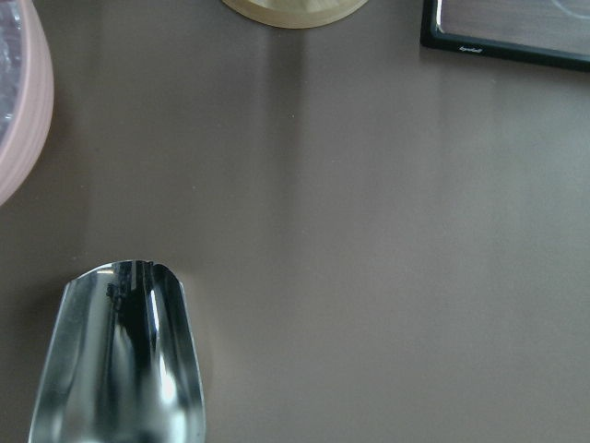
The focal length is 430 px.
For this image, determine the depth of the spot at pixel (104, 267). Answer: 26.6 cm
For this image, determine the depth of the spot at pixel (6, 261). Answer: 26.9 cm
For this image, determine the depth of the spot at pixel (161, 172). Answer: 28.0 cm
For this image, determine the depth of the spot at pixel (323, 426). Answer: 28.6 cm
